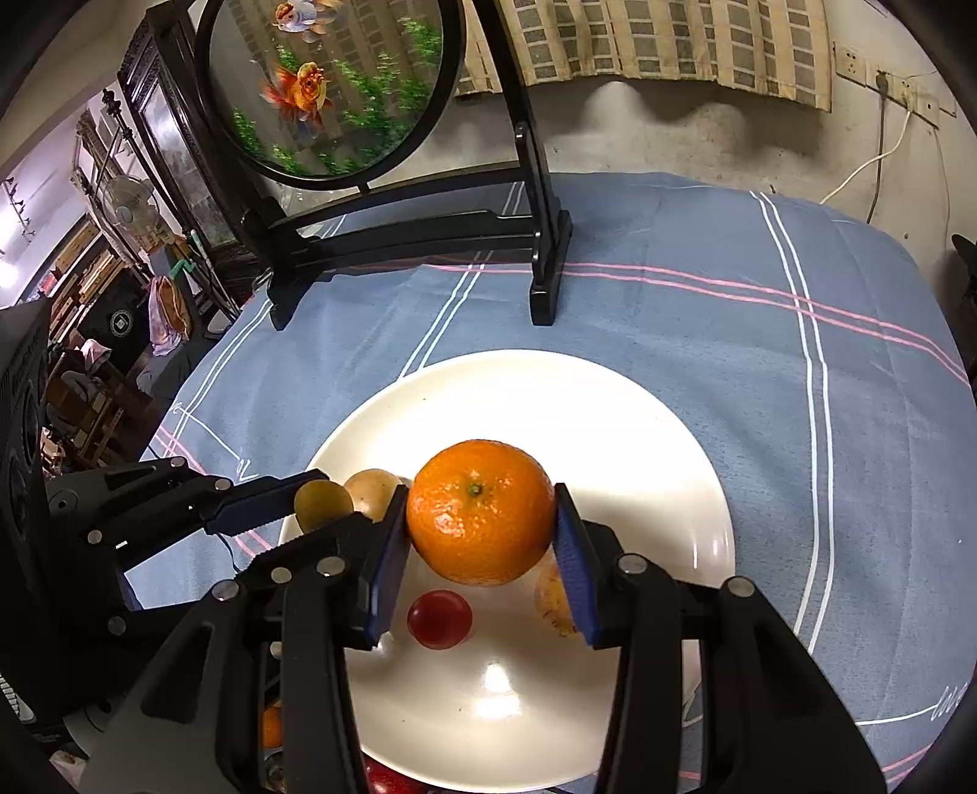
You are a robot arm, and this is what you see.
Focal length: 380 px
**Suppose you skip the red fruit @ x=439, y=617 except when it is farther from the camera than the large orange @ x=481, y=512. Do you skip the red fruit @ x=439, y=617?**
no

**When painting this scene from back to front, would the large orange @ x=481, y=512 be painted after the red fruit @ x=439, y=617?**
yes

